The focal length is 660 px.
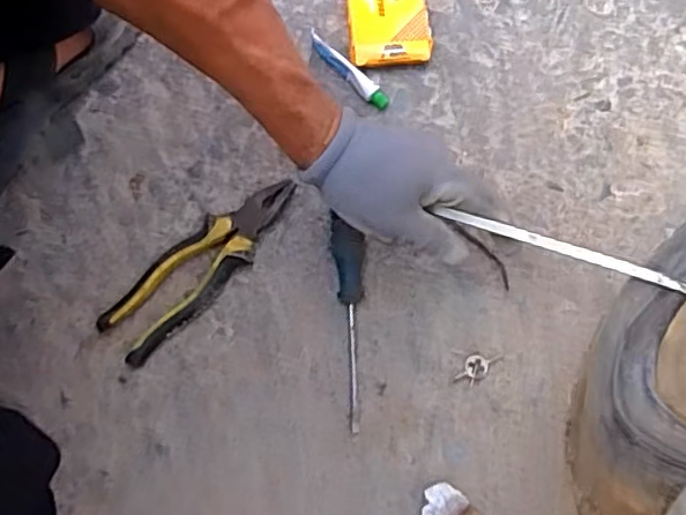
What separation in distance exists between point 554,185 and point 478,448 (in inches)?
9.03

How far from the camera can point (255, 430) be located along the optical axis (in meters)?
0.56

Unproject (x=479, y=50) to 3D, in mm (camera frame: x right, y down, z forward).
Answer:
(133, -202, 606)

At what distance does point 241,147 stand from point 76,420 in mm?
258

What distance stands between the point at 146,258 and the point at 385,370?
227 mm

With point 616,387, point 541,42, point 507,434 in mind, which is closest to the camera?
point 616,387

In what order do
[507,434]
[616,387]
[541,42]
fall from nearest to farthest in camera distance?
[616,387] → [507,434] → [541,42]

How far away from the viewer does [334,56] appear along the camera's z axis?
1.943 ft

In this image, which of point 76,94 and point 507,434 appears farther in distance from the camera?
point 76,94

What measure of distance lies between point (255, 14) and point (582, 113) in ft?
1.12

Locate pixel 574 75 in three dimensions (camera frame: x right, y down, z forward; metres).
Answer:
(0.223, -0.175, 0.596)

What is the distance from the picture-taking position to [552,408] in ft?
1.78

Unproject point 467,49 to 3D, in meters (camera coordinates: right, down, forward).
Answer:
(0.121, -0.203, 0.607)

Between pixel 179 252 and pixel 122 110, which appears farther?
pixel 122 110

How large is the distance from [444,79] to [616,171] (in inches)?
7.07

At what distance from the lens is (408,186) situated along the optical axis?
443mm

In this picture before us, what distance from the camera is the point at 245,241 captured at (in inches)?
22.50

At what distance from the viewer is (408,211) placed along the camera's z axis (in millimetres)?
447

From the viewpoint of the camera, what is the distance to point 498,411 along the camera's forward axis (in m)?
0.55

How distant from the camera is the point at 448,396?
1.810 feet

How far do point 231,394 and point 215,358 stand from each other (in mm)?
32

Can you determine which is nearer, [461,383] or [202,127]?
[461,383]

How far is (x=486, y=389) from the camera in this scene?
1.800ft
